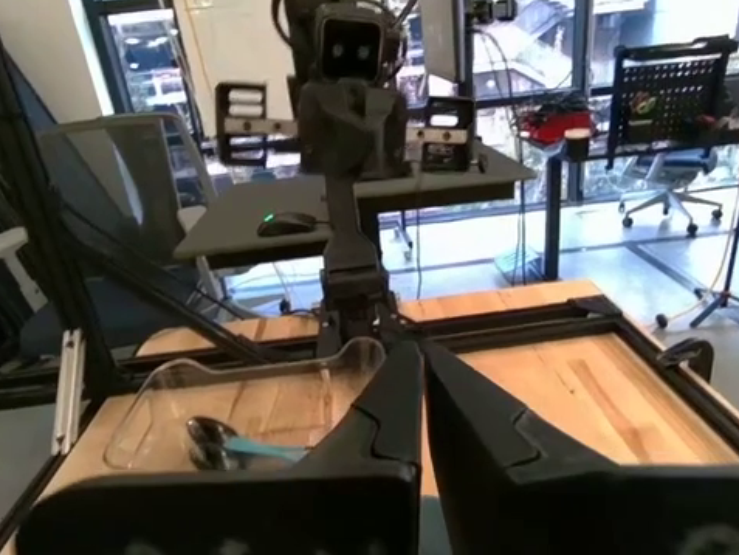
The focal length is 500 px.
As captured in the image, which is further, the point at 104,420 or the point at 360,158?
the point at 104,420

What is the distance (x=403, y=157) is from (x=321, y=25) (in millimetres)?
103

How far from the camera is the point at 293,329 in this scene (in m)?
0.802

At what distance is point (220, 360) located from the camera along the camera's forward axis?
73.4cm

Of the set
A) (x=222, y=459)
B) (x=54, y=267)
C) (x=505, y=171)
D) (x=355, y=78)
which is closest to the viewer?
(x=355, y=78)

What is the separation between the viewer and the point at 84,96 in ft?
9.763

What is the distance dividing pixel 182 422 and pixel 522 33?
11.323 feet

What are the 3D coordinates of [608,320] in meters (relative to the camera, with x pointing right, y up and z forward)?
(0.343, -0.061, 0.708)

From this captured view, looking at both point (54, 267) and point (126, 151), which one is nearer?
point (54, 267)

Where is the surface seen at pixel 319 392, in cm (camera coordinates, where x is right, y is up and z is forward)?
(-6.4, -14.9, 65.3)

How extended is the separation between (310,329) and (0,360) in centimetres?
247.7

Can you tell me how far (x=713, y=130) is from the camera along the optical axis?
206.2 cm

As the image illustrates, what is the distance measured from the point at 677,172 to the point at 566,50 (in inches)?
43.62

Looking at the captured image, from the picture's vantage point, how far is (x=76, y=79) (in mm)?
2932

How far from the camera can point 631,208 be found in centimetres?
347.2

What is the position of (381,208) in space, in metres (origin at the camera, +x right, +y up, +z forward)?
(0.027, 0.144, 1.049)

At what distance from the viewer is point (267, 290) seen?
2.742 m

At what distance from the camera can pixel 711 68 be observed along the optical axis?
6.496ft

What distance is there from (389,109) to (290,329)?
1.734 ft

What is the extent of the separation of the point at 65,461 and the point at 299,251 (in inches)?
22.67

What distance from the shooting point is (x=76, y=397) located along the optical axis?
0.641 meters

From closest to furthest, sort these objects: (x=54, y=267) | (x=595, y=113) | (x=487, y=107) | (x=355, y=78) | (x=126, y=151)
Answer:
1. (x=355, y=78)
2. (x=54, y=267)
3. (x=126, y=151)
4. (x=595, y=113)
5. (x=487, y=107)

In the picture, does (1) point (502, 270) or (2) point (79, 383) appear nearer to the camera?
(2) point (79, 383)
